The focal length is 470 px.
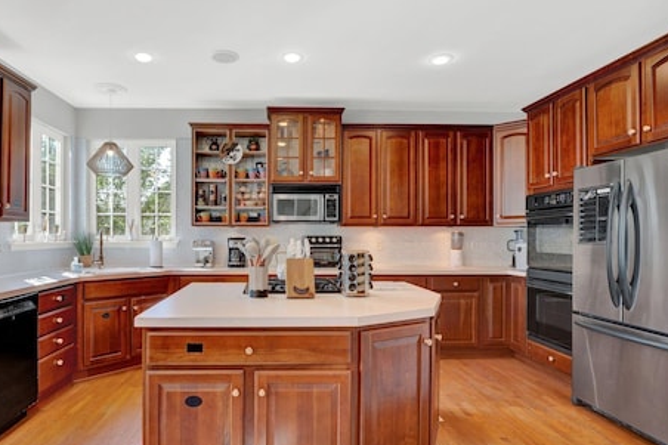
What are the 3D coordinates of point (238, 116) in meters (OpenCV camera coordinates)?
(-1.06, -1.17, 5.12)

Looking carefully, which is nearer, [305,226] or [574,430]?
[574,430]

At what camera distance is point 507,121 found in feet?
17.5

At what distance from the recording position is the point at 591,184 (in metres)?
3.43

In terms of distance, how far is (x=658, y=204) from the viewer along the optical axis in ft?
9.59

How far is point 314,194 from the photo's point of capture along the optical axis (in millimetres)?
4985

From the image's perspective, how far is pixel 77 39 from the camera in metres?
3.17

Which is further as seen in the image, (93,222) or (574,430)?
(93,222)

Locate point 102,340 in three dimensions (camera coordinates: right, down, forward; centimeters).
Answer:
(-201, 103, 385)

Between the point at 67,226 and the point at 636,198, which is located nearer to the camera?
the point at 636,198

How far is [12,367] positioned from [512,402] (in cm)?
348

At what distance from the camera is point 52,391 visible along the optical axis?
130 inches

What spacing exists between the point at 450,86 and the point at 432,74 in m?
0.43

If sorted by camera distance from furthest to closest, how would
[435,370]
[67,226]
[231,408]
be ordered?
[67,226], [435,370], [231,408]

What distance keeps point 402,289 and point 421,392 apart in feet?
2.56

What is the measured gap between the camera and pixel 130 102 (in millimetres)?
4848

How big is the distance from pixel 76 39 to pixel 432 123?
3610 millimetres

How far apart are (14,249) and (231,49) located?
2.44 metres

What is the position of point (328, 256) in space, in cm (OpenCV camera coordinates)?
(-7, 37, 511)

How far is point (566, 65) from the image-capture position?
401cm

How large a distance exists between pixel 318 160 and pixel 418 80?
1266 millimetres

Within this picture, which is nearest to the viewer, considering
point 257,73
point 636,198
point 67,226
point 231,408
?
point 231,408

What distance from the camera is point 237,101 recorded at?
4.87 metres
